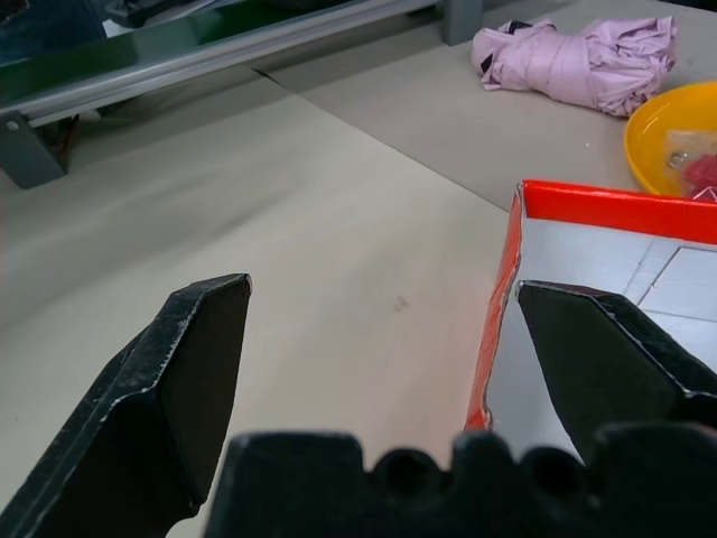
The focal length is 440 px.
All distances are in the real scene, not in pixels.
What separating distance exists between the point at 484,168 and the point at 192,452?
31.8 cm

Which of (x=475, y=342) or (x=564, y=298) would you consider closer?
(x=564, y=298)

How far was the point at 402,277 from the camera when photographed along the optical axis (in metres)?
0.28

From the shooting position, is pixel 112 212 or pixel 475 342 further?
pixel 112 212

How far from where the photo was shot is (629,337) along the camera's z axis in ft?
0.23

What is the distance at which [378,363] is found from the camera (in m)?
0.24

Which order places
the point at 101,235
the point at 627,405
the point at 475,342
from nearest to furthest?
the point at 627,405 → the point at 475,342 → the point at 101,235

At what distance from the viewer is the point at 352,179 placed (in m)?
0.36

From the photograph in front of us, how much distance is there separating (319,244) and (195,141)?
0.20 m

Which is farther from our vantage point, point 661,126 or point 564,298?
point 661,126

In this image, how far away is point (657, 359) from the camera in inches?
2.52

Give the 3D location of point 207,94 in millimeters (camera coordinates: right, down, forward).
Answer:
(-156, -186, 477)

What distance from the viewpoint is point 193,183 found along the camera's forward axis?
37.9cm

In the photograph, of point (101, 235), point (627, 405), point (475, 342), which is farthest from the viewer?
point (101, 235)

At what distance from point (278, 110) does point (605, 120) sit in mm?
294

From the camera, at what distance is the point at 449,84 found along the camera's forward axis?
42.5cm

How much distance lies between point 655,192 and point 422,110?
20.4 centimetres

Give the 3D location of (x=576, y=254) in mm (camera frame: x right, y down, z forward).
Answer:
(115, -7, 228)

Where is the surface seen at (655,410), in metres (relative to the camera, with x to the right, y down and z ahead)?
(0.044, 0.021, 0.063)

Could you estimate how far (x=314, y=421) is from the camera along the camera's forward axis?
0.23m

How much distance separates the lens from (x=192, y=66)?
0.40m

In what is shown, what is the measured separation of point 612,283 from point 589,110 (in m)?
0.20

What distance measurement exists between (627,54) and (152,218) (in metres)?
0.39
